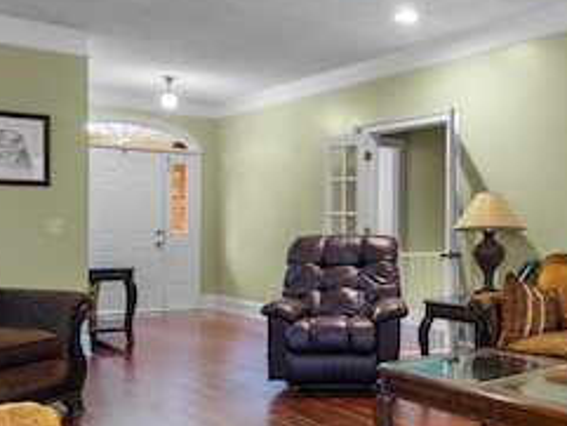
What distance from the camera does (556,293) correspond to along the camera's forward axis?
4.07 metres

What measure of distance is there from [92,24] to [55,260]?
72.0 inches

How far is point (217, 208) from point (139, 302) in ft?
4.71

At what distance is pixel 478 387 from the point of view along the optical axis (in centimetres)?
261

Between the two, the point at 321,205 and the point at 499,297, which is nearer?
the point at 499,297

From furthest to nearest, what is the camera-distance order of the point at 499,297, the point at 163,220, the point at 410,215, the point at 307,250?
the point at 163,220
the point at 410,215
the point at 307,250
the point at 499,297

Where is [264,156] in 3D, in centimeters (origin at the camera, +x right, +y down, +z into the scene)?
(-15, -63, 828)

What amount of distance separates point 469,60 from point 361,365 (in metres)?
2.59

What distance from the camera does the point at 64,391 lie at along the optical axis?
442 cm

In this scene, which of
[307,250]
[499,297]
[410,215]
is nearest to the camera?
[499,297]

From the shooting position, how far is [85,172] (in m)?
6.21

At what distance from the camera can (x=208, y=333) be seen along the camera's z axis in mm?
7284

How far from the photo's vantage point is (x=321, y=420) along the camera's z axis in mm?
3996

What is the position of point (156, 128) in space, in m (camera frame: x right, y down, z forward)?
(-1.38, -0.97, 8.88)

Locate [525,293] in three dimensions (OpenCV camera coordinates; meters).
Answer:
(1.40, 0.47, 3.91)

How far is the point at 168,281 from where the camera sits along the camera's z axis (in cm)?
902

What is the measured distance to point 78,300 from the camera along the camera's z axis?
15.0 ft

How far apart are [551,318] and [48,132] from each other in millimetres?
4100

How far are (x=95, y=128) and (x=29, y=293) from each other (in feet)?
14.5

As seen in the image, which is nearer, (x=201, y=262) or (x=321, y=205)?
(x=321, y=205)

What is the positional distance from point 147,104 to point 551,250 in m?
5.48

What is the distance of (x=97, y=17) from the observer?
5647 mm
